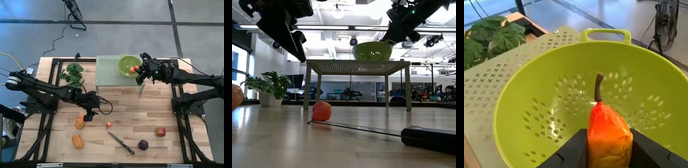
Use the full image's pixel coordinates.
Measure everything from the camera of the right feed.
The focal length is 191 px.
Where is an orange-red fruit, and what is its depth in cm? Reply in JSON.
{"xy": [606, 138], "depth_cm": 8.9}
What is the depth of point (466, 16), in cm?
261.5
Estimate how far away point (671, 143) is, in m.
0.146
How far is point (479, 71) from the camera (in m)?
0.277
